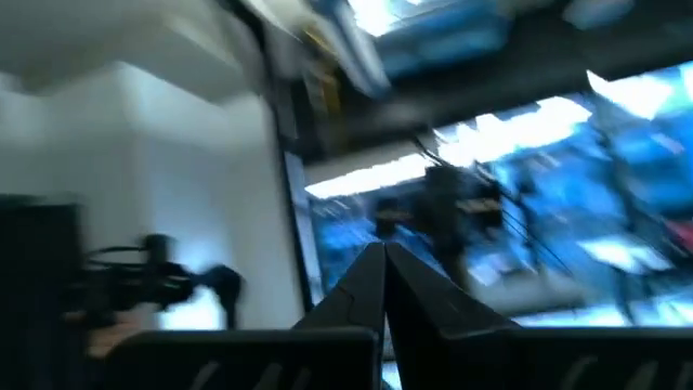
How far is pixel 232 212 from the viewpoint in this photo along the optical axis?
355.8cm

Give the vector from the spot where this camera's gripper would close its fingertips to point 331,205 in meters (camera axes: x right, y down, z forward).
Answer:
(-0.234, 0.087, 3.642)

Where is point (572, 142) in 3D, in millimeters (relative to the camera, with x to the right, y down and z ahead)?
(2113, -510, 3350)

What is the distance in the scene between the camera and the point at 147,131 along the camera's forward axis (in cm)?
289.6

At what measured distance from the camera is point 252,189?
3.569 metres

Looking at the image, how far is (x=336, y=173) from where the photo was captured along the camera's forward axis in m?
3.783

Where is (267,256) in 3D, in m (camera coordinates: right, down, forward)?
(-0.838, 0.600, 3.462)

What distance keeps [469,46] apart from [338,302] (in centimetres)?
360.0

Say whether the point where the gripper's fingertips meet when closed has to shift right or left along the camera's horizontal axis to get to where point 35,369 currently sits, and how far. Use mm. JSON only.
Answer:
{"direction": "left", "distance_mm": 1545}

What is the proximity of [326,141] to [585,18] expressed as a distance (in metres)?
2.668

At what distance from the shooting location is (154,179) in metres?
2.855

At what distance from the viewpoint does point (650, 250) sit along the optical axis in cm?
282.2

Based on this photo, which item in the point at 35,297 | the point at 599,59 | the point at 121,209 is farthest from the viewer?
the point at 599,59

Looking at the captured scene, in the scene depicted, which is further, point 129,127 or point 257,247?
point 257,247

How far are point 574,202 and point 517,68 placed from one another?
1.400 meters

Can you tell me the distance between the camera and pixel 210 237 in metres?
3.291

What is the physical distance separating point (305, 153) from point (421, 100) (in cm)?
135.6

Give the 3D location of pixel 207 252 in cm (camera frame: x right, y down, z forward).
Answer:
(-134.4, 53.1, 322.6)

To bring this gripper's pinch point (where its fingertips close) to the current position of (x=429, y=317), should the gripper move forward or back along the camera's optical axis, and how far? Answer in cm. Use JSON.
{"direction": "back", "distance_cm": 4.7}

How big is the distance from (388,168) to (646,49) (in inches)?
101.02

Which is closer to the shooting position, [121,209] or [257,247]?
[121,209]

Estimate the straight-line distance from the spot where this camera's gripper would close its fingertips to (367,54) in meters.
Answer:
2.554

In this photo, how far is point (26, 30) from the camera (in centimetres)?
245.5

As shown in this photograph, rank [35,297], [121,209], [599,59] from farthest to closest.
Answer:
1. [599,59]
2. [121,209]
3. [35,297]

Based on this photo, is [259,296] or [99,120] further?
[259,296]

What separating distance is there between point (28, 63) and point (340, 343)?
3846 millimetres

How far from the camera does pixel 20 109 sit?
9.376 ft
